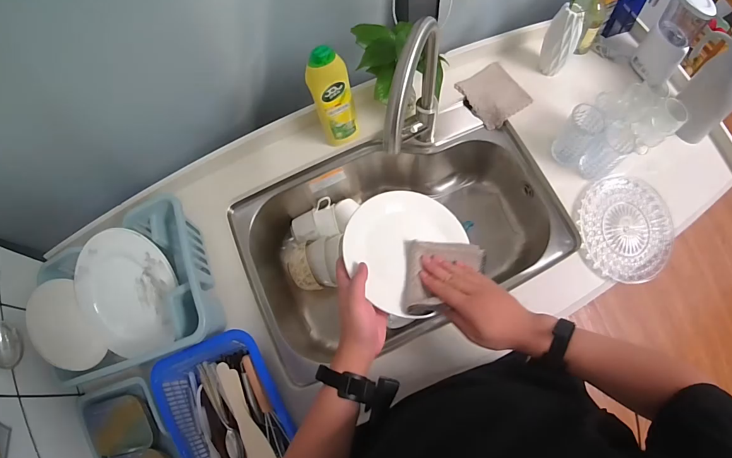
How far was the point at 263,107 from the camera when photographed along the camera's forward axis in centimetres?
96.4

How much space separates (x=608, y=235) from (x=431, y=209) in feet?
1.278

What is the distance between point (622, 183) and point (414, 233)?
1.573 feet

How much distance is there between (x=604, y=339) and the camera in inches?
15.69

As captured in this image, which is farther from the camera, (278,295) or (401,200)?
(278,295)

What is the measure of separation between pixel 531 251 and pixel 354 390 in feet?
1.748

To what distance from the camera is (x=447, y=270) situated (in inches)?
21.21

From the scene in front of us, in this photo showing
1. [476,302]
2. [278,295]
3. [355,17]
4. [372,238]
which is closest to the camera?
[476,302]

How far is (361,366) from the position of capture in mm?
487

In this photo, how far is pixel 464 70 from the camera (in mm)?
784

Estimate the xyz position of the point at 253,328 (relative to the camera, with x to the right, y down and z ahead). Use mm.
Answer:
(-212, 187, 689)

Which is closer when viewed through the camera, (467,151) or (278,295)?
(467,151)

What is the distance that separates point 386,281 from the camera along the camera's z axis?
0.537m

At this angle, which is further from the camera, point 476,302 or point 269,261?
point 269,261

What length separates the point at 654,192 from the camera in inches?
25.75

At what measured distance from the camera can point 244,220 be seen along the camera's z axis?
785 mm

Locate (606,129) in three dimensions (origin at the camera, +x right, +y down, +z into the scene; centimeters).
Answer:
(43.8, -17.8, 59.4)

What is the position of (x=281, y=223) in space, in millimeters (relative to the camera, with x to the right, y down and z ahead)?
(-197, -11, 893)

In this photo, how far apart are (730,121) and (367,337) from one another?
327.3 centimetres

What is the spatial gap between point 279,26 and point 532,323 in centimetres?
74.0

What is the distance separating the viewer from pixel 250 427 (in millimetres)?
575

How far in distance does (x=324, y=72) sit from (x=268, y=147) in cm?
25.1

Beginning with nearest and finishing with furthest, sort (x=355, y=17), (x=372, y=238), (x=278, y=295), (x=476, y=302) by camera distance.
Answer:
(x=476, y=302)
(x=372, y=238)
(x=355, y=17)
(x=278, y=295)
